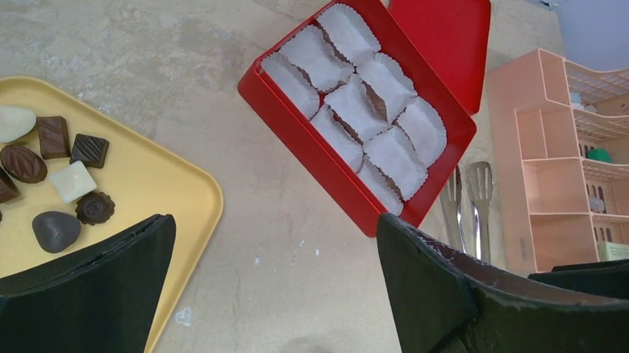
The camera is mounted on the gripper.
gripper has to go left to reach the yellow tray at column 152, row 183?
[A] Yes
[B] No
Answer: [A]
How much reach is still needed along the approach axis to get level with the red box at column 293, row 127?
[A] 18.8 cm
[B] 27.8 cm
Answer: [A]
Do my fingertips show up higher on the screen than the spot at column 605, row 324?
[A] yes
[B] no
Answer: [A]
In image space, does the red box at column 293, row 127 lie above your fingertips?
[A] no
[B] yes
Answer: [B]
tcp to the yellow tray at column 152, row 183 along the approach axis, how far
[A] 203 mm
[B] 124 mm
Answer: [B]
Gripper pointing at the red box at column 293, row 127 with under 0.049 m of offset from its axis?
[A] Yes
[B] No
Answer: [B]
